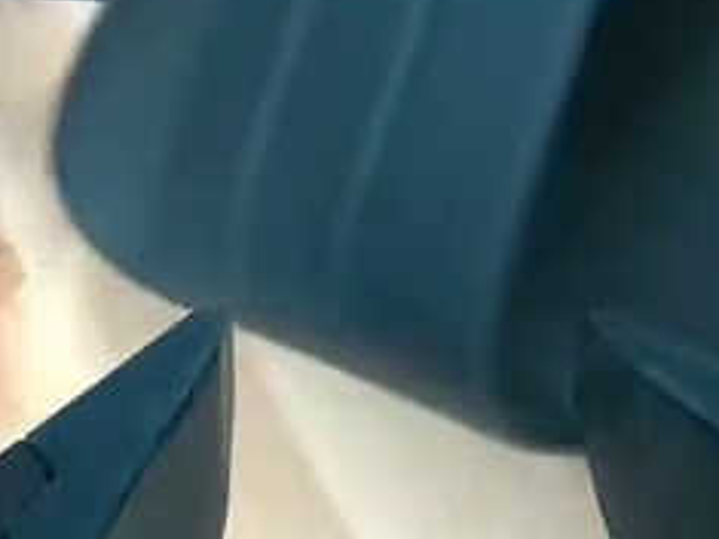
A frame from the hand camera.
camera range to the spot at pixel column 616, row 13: 16 cm
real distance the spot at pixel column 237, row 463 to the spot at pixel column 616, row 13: 11 cm
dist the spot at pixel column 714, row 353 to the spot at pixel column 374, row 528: 7 cm
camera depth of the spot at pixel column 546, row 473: 16 cm
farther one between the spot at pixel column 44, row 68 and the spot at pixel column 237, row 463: The spot at pixel column 44, row 68
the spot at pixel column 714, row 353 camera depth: 15 cm
